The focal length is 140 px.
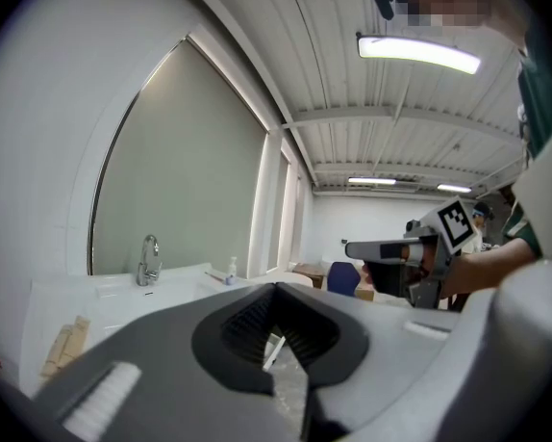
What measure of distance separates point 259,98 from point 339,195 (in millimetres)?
3864

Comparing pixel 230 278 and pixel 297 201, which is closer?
pixel 230 278

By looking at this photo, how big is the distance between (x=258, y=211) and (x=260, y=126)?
1212mm

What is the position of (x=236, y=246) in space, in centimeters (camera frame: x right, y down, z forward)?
(-43.7, 27.8, 154.9)

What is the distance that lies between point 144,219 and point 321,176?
423.8 centimetres

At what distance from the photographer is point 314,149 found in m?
3.019

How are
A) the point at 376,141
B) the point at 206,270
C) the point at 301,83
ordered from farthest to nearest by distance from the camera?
the point at 376,141 → the point at 301,83 → the point at 206,270

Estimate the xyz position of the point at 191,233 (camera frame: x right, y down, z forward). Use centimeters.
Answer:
(-63.8, 10.0, 100.3)

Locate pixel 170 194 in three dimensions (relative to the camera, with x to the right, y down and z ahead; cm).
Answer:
(-69.4, -17.3, 81.5)

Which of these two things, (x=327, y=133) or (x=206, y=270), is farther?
(x=327, y=133)

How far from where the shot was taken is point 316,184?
4.313 m

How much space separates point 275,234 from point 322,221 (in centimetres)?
245.9

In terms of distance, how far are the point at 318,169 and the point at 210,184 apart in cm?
315.2

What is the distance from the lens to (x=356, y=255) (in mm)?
197

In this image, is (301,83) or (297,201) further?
(297,201)

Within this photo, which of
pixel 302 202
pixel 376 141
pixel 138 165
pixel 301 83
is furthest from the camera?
pixel 302 202

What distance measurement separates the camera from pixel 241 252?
1.656 m

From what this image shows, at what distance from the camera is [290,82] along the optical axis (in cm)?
140.8

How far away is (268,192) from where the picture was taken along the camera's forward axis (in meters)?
1.880

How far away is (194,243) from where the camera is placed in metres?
1.032

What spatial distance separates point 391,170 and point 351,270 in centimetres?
270.6

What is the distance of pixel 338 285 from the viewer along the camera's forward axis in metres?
1.668

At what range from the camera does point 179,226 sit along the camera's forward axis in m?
0.897
